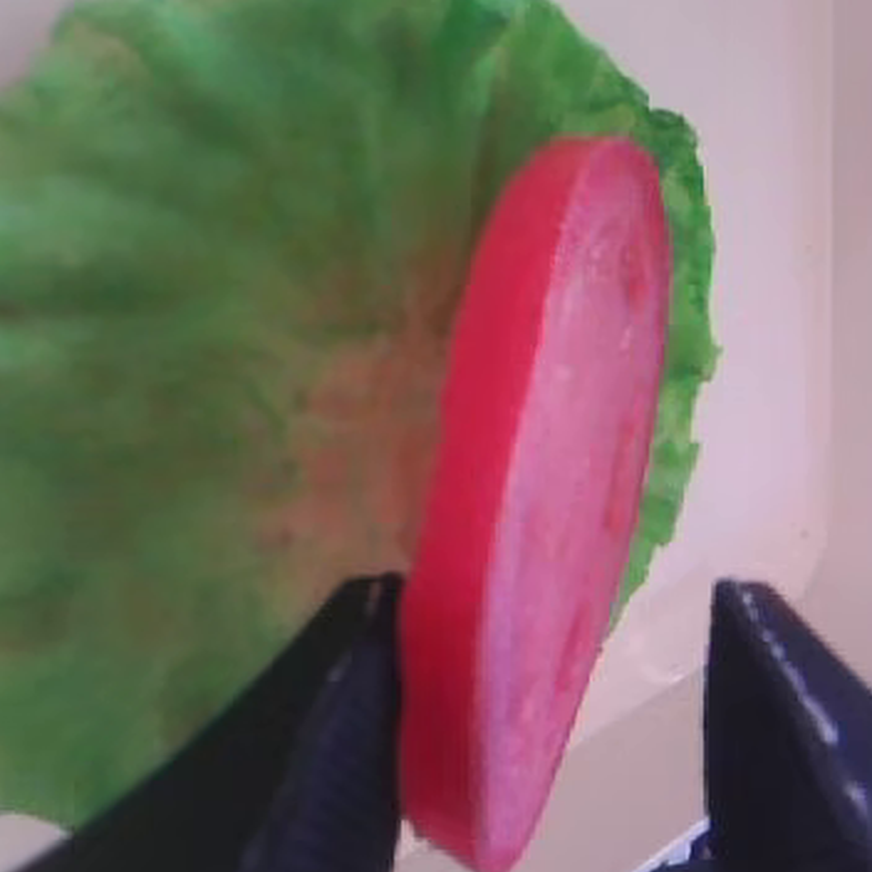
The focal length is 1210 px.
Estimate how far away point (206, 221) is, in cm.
13.4
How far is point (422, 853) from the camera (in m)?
0.219
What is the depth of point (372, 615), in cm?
10.6
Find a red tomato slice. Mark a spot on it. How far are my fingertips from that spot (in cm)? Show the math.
Where the fingertips would meet: at (563, 629), depth ≈ 12.1 cm
Red tomato slice: at (536, 551), depth ≈ 10.8 cm
Ahead = object depth - fingertip depth = 10.8 - 12.1 = -1.3 cm
Right of the fingertips ≈ -0.3 cm
Down from the fingertips ≈ -1.0 cm
Distance = √(ahead² + right² + down²) = √((-1.3)² + (-0.3)² + (-1.0)²) = 1.7 cm
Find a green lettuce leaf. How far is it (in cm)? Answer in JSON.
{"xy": [130, 454], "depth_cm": 13.8}
